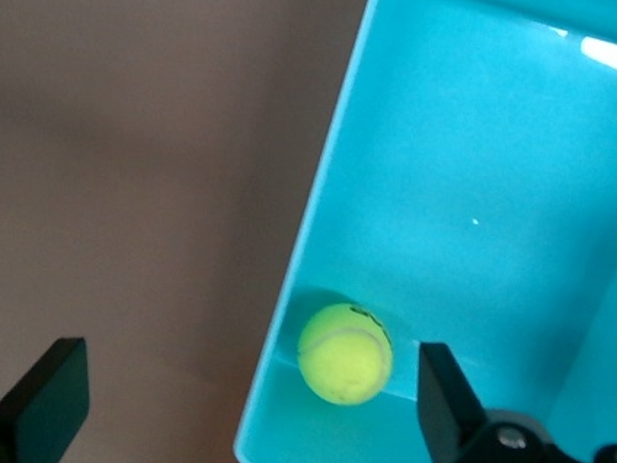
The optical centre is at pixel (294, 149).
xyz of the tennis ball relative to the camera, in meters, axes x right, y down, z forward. 0.031, 0.123, 0.356
